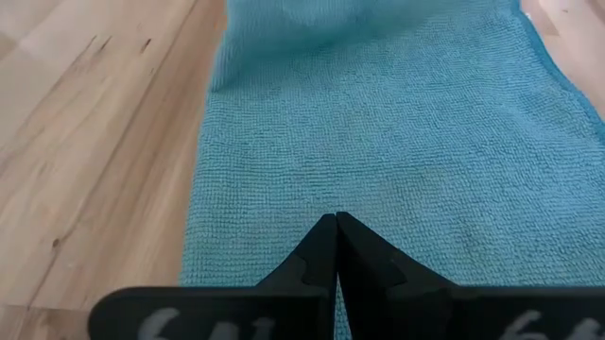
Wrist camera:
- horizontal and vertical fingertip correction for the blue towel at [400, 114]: 3.7 centimetres right, 3.0 centimetres up
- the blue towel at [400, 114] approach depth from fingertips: 5.7 centimetres
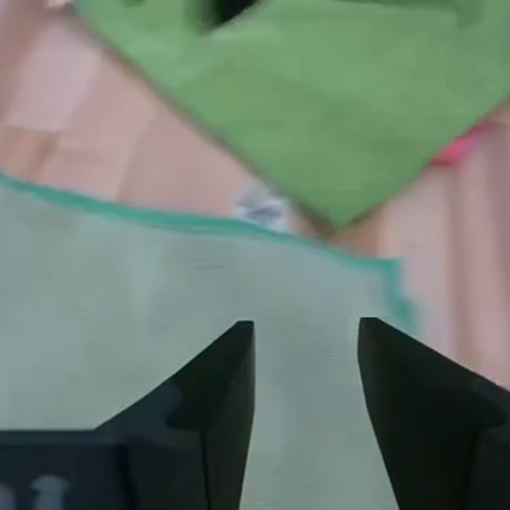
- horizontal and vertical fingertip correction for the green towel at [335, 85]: 3.2 centimetres right, 6.0 centimetres up
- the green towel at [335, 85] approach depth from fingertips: 19.2 centimetres
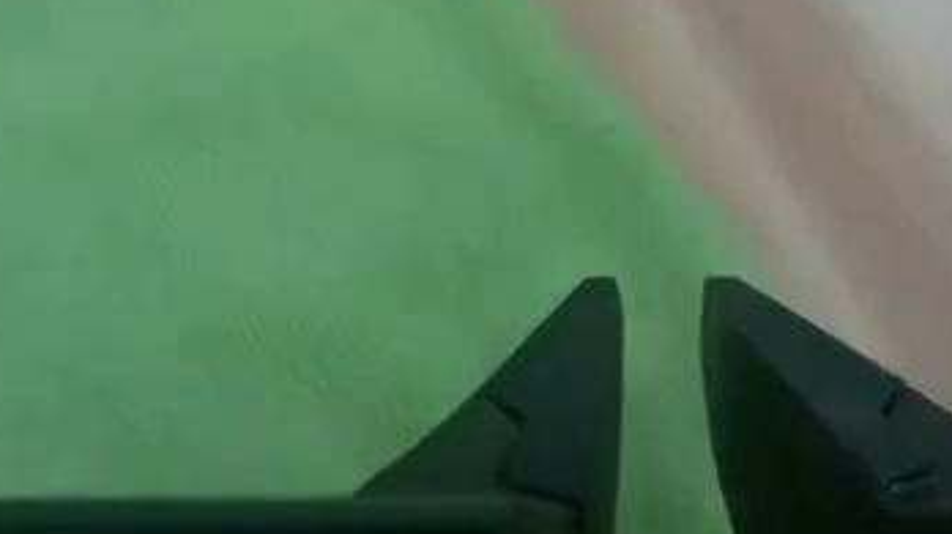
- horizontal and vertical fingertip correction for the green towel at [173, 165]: 7.8 centimetres left, 0.1 centimetres up
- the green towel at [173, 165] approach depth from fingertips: 4.4 centimetres
